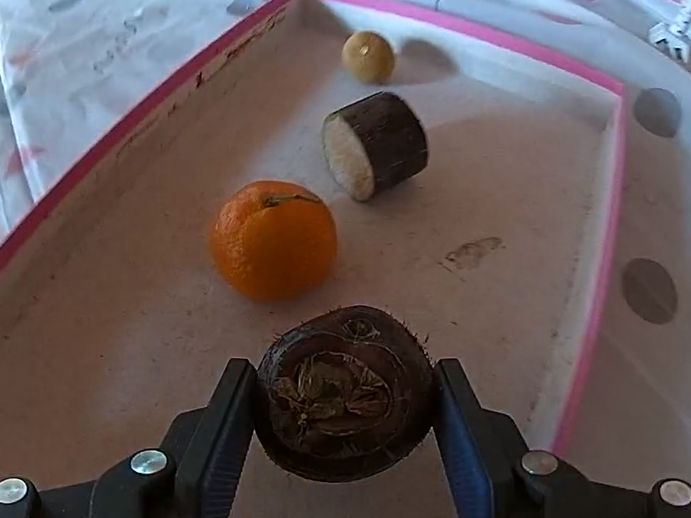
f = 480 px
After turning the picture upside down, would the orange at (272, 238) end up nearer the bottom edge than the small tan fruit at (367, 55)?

no

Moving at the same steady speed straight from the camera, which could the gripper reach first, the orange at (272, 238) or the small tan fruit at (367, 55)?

the orange

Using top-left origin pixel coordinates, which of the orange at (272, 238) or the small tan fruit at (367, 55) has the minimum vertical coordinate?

the small tan fruit

